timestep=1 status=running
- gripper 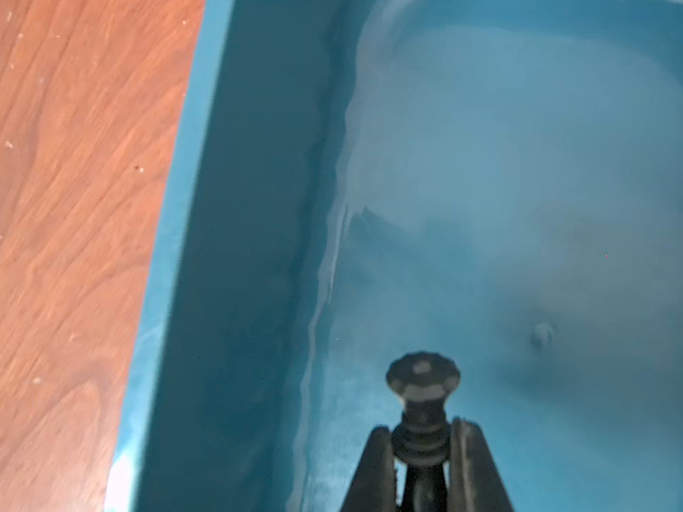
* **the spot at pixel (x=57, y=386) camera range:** 17 centimeters.
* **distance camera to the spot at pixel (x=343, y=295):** 15 centimeters.
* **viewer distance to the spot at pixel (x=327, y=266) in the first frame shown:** 15 centimeters.
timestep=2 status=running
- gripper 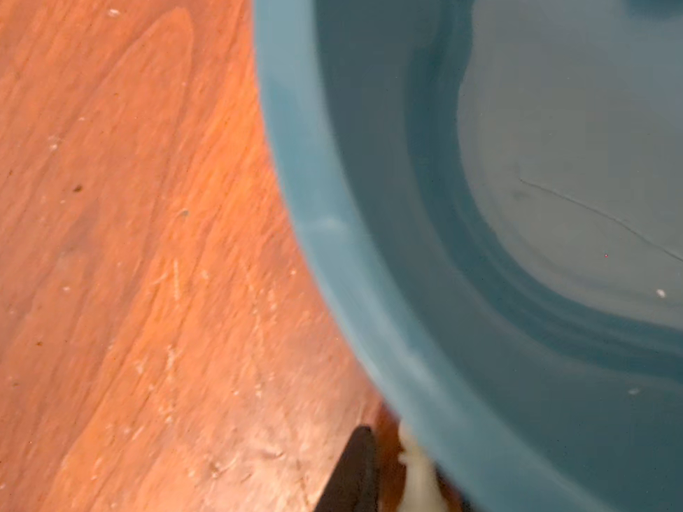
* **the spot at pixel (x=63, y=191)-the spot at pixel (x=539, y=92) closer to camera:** The spot at pixel (x=539, y=92).
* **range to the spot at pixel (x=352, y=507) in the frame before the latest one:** 8 centimeters.
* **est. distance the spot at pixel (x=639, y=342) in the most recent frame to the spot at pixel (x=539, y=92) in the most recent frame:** 5 centimeters.
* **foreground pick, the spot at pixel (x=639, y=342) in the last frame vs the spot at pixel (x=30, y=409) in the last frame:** The spot at pixel (x=639, y=342) in the last frame.
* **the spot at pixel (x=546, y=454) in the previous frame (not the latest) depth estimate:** 13 centimeters.
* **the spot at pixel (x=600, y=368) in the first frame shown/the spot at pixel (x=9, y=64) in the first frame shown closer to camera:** The spot at pixel (x=600, y=368) in the first frame shown.
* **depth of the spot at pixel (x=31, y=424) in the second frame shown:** 13 centimeters.
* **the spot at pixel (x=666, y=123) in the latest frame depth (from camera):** 8 centimeters.
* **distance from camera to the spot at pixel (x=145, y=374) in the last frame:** 12 centimeters.
